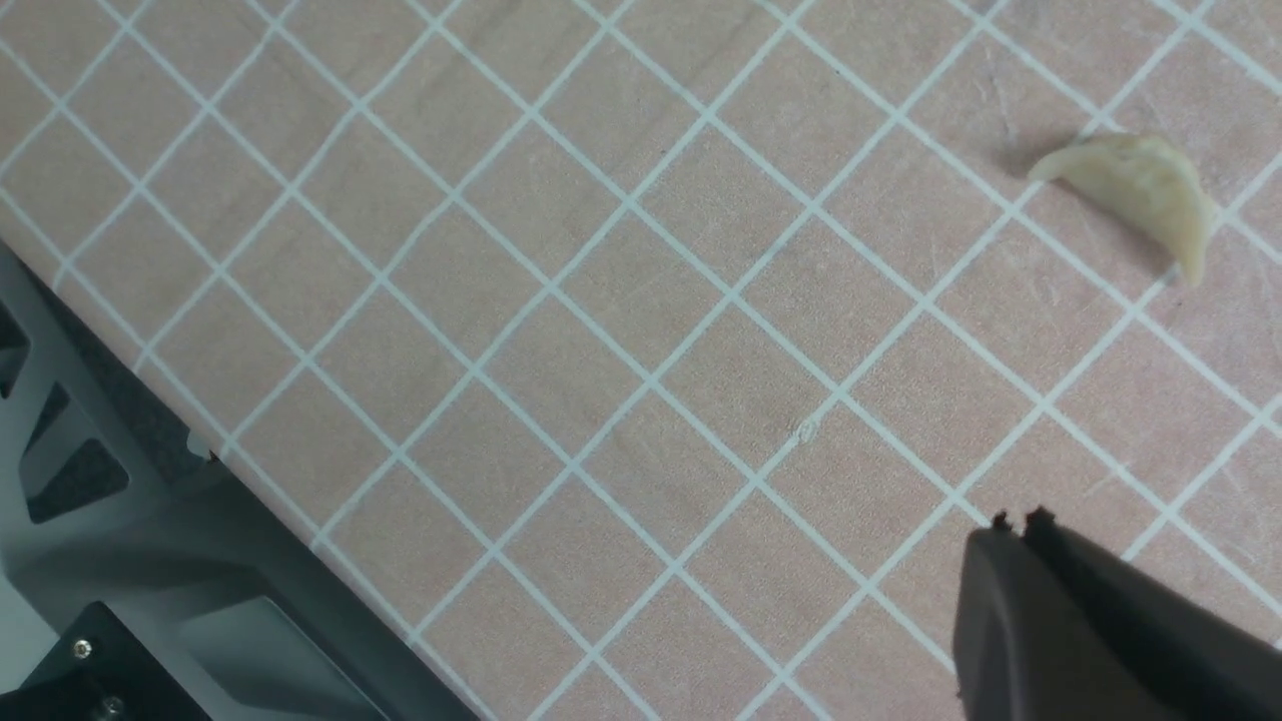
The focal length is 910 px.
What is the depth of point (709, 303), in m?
0.307
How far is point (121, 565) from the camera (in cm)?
50.9
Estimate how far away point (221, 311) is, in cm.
33.6
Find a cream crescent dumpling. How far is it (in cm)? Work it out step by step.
Location: (1132, 189)
Edge pixels: (1071, 143), (1212, 235)
Apparent size = √((1212 - 1071)² + (235 - 143)²) = 168 px
Actual size ≈ 5.0 cm
Distance = focal length · actual size / apparent size = 910 · 5.0 / 168 = 27.1 cm
